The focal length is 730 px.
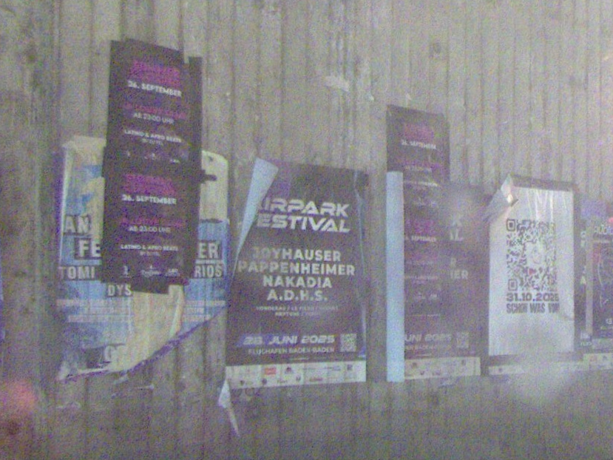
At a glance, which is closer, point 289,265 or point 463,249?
point 289,265

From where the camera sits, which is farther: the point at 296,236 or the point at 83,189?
the point at 296,236

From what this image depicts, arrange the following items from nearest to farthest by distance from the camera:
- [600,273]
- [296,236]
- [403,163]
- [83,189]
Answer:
[83,189], [296,236], [403,163], [600,273]

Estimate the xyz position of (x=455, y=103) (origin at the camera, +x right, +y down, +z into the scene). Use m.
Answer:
(0.67, -0.55, 3.28)

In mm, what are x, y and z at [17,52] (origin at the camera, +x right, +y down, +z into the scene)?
(-922, -543, 2533)

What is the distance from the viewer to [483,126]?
3.36 meters

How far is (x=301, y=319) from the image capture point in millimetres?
2864

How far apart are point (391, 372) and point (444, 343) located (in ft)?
1.12

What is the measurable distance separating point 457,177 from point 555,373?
108 cm

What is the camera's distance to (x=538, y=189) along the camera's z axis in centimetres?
346

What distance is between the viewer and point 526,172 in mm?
3469

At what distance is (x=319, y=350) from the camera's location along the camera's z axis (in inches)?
113

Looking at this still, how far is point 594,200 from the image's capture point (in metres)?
3.62

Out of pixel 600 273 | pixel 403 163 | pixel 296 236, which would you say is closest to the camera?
pixel 296 236

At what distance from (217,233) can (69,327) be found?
2.03 feet

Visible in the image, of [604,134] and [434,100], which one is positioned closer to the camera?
[434,100]

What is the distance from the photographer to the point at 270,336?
2799mm

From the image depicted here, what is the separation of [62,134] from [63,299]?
52cm

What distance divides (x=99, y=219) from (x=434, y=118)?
1.48 metres

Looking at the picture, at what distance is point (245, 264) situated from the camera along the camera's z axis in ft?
9.17

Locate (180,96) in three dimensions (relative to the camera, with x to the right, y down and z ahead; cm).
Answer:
(-43, -44, 268)

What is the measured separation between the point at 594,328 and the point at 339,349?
1502 mm

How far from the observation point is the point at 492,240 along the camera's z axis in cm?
332
